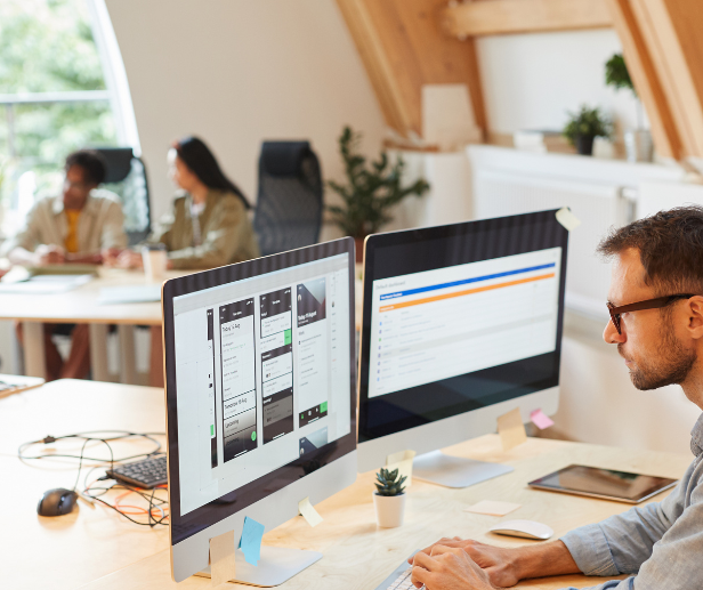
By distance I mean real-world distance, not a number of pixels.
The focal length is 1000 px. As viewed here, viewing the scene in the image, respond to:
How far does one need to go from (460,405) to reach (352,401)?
359 millimetres

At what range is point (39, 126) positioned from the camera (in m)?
8.66

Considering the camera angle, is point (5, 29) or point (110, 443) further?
point (5, 29)

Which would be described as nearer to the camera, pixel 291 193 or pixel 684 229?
pixel 684 229

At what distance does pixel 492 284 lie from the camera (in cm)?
206

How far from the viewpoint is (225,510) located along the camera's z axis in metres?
1.49

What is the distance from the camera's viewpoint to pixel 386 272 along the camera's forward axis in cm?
187

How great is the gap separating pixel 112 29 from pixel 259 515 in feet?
15.6

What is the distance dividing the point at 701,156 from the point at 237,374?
2.73 m

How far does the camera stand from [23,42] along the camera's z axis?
848 centimetres

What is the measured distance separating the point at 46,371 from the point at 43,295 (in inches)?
15.4

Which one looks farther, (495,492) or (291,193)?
(291,193)

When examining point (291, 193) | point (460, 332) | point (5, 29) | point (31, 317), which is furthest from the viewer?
point (5, 29)

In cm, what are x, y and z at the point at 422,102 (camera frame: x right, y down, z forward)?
(42, -113, 589)

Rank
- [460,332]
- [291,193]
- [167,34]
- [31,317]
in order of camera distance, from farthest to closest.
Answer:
[167,34] → [291,193] → [31,317] → [460,332]

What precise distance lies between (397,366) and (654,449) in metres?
2.44

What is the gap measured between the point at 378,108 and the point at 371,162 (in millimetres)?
437

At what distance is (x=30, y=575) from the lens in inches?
63.6

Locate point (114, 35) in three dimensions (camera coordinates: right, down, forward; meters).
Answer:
(-1.35, -1.48, 5.79)

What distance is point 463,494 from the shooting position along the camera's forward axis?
6.45 ft

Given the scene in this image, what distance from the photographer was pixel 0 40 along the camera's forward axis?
27.4 feet

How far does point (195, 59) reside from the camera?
601 cm

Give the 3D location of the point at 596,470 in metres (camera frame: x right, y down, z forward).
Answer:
(0.51, 0.37, 2.08)
